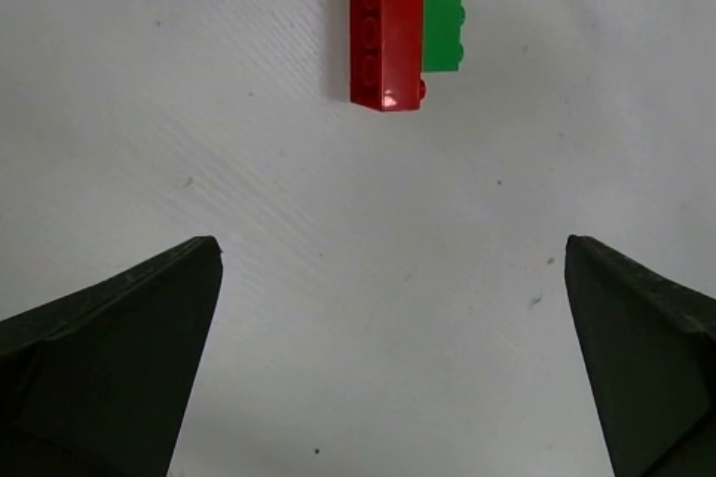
Q: Which way is the green brick at (443,14), left or right of the gripper jaws?
A: Right.
Q: tool tip to the red brick at (386,28), distance please
No need to be exact. Say it as you would aloud.
A: Eleven centimetres.
Q: Along the gripper's pointing direction, would the green brick at (443,14) lie beyond a 20 centimetres advance?
A: Nope.
